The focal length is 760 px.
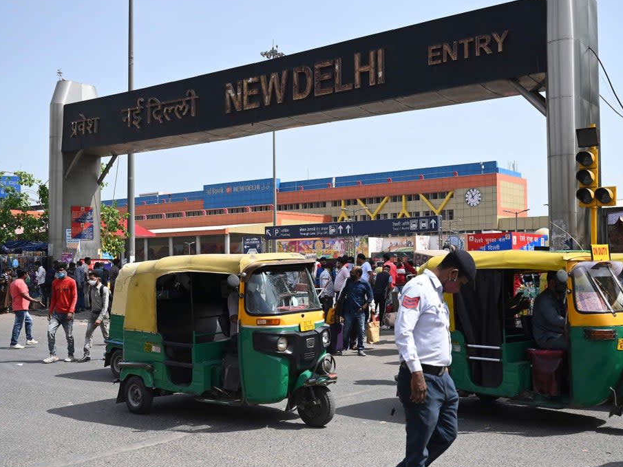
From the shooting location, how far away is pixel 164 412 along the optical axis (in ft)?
31.2

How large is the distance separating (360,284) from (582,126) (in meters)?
5.35

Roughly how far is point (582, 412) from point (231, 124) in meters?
14.6

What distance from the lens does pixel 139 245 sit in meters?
72.8

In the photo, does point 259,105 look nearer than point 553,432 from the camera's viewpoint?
No

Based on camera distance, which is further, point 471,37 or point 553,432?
point 471,37

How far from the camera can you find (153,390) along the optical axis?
9.41 m

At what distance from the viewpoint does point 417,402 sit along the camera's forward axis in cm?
489

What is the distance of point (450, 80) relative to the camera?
55.5ft

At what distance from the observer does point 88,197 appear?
26778mm

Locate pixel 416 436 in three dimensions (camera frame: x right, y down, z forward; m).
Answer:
(0.68, 1.33, 4.94)

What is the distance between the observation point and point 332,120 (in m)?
20.1

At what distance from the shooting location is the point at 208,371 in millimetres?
8964

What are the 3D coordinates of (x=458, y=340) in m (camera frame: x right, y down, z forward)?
(1.75, 1.27, 8.96)

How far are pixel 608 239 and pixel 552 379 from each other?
40.2 ft

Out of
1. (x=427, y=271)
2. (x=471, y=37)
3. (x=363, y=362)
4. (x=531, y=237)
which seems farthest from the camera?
(x=531, y=237)

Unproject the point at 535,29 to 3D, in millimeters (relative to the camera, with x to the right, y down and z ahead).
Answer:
(4581, -4172, 15359)

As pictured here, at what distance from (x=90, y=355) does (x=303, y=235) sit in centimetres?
1864

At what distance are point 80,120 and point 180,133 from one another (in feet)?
16.5

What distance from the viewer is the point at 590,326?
25.9 ft

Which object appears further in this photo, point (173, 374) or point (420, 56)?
point (420, 56)

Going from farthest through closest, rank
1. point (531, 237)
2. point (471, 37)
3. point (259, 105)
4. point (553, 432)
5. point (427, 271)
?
point (531, 237) > point (259, 105) > point (471, 37) > point (553, 432) > point (427, 271)

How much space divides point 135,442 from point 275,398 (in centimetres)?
158
